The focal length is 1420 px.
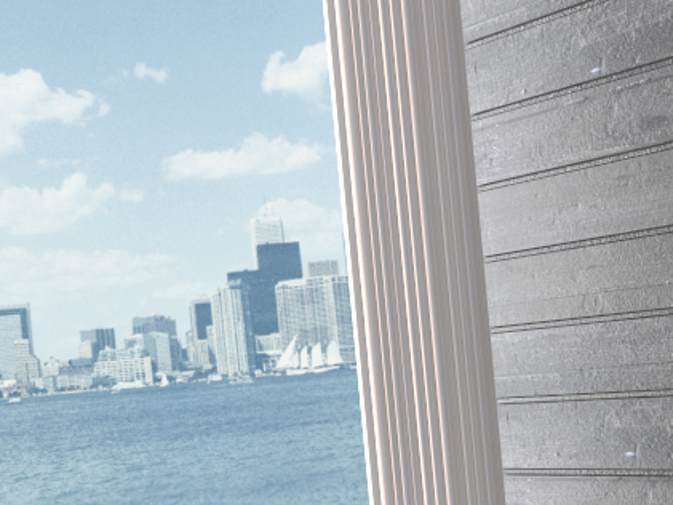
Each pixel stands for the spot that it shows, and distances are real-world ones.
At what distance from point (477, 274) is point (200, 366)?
2861 centimetres

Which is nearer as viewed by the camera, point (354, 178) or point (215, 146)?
point (354, 178)

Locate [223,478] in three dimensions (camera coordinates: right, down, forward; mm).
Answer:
(-2525, 5021, 31265)

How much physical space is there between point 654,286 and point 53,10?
3076 cm

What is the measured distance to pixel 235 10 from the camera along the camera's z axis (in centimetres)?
3220

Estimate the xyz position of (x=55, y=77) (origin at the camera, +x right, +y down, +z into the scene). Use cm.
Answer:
(-613, -378, 3166)

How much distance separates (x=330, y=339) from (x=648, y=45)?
29.7 metres

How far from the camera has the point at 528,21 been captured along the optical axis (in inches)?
95.4

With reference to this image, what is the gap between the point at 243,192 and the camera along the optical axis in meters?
31.9

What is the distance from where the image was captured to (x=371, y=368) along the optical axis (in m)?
2.97

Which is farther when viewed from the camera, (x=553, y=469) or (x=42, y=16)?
(x=42, y=16)

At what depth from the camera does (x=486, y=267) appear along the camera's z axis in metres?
2.51

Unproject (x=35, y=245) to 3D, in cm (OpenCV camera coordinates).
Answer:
(-655, -13, 3129)

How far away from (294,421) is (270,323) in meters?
2.24

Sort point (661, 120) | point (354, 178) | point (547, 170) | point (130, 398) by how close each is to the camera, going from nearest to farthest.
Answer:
point (661, 120)
point (547, 170)
point (354, 178)
point (130, 398)

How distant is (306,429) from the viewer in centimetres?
3156

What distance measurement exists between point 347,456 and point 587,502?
1164 inches

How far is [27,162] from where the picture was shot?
31421 mm

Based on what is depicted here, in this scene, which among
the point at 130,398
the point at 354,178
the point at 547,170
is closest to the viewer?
the point at 547,170

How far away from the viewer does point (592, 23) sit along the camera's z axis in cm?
230

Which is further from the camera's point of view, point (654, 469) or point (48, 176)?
point (48, 176)

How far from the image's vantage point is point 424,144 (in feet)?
10.1

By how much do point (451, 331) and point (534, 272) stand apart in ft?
2.17
